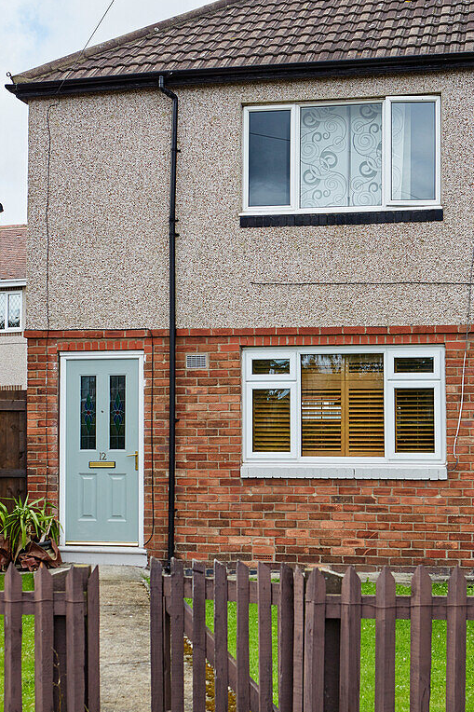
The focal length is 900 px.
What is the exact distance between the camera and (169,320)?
10100 millimetres

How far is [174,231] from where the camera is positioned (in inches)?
399

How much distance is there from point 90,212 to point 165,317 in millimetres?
1524

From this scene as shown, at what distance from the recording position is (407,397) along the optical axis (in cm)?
967

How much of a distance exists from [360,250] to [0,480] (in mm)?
4937

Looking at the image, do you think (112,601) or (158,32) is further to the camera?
(158,32)

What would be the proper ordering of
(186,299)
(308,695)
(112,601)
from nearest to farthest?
1. (308,695)
2. (112,601)
3. (186,299)

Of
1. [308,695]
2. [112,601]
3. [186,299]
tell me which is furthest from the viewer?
[186,299]

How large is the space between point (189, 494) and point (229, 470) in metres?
0.54

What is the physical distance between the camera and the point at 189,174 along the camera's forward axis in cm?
1019

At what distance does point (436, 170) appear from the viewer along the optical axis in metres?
9.83

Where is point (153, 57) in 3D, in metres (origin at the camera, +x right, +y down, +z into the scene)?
(-0.98, -3.48, 10.56)

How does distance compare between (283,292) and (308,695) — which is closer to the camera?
(308,695)

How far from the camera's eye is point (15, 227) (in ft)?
104

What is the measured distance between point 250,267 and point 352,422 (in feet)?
6.73

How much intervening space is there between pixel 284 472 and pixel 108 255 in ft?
10.4

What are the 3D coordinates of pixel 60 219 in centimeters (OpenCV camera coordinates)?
(-205, -159, 1049)

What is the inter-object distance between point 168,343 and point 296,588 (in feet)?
20.2

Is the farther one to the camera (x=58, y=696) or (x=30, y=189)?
(x=30, y=189)

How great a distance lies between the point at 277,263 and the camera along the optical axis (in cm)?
995

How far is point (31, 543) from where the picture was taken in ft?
32.1

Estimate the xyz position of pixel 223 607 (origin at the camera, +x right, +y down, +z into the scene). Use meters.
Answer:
(-0.06, 1.23, 4.35)

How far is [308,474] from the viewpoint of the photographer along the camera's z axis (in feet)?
31.9
